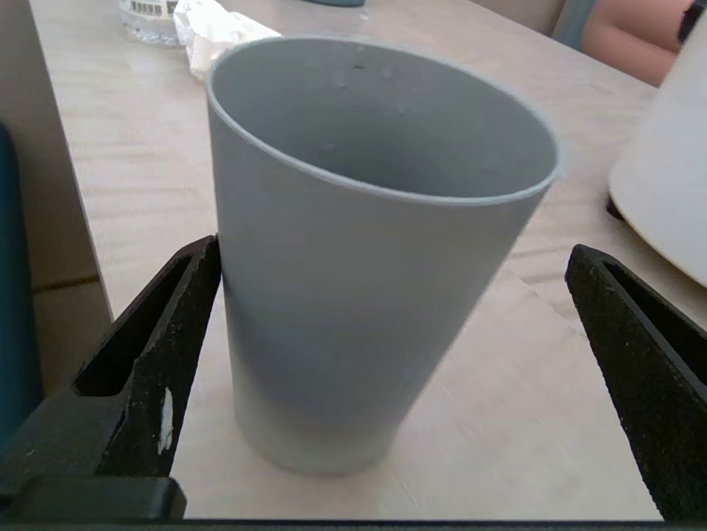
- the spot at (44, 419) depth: 7 centimeters
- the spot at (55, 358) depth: 97 centimeters
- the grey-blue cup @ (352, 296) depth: 10 centimeters
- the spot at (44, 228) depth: 106 centimeters
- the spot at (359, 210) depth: 8 centimeters
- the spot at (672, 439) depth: 8 centimeters
